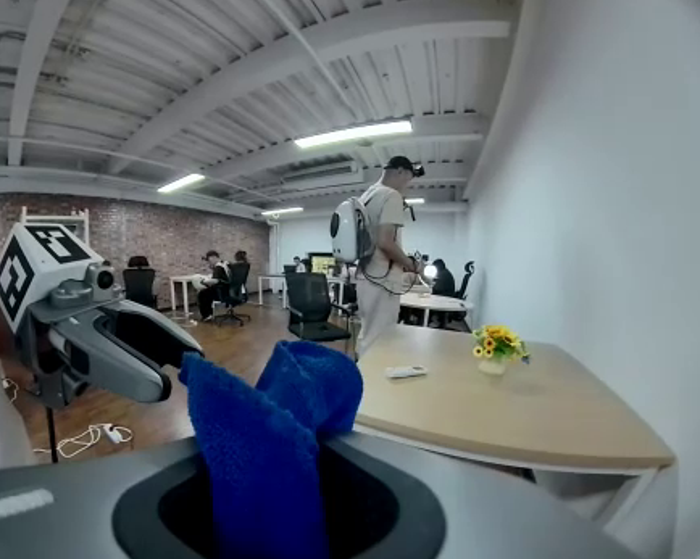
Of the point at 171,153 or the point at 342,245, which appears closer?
the point at 342,245

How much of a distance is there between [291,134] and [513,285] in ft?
10.748

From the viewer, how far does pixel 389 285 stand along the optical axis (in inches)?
64.14

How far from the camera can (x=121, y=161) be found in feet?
7.949

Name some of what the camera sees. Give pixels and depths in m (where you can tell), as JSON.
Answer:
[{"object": "remote", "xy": [405, 372], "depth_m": 0.757}, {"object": "cloth", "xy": [266, 467]}]

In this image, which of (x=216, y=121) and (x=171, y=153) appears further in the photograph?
(x=171, y=153)

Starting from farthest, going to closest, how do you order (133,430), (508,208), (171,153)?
(171,153)
(508,208)
(133,430)

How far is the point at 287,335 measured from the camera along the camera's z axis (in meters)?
3.305

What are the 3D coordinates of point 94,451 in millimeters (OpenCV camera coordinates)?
(-1394, 967, 674)

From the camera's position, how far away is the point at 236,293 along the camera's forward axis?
3689 millimetres

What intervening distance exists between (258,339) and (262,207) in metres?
3.581

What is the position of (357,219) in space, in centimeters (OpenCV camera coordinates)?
(5.4, -39.4, 162.8)

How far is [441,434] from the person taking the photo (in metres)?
0.475

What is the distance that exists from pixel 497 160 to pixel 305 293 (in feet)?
8.464

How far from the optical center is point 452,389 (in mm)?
698

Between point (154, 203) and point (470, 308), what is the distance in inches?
213.72

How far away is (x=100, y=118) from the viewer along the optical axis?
1.664 meters

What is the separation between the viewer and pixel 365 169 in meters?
4.592
